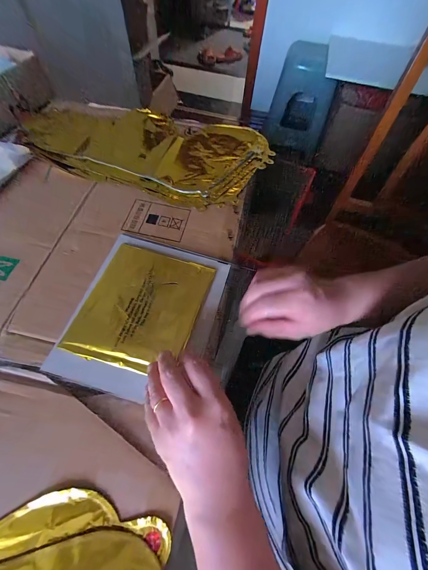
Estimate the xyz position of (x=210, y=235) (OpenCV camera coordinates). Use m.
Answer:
(-0.006, -0.076, 0.367)

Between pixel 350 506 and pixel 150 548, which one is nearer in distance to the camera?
pixel 350 506

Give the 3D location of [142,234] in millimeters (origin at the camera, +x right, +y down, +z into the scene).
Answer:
(-105, -74, 354)

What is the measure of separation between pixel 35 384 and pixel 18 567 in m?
0.140

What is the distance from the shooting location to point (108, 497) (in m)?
0.215

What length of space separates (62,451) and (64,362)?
0.276 feet

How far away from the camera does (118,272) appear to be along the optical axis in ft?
1.029

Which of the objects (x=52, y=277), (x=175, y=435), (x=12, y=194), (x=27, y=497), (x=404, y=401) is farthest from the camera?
(x=12, y=194)

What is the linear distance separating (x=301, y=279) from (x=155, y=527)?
25.7cm

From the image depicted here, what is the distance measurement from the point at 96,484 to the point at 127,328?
0.145 m

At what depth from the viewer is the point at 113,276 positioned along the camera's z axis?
0.311 m

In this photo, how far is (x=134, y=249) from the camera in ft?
1.098

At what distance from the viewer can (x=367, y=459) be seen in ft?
0.552

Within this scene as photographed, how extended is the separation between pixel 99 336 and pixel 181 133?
16.77 inches

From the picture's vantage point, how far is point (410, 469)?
13.9 centimetres

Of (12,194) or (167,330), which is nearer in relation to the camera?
(167,330)

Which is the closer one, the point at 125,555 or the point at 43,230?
the point at 125,555

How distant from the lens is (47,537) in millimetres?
200

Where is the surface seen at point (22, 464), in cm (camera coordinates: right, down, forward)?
(-17.9, 16.7, 22.5)

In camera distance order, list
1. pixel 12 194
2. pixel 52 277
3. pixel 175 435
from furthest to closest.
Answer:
1. pixel 12 194
2. pixel 52 277
3. pixel 175 435

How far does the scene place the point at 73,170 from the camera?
408mm

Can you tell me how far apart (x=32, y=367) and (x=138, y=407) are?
0.415 feet

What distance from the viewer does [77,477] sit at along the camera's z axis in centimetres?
22.0
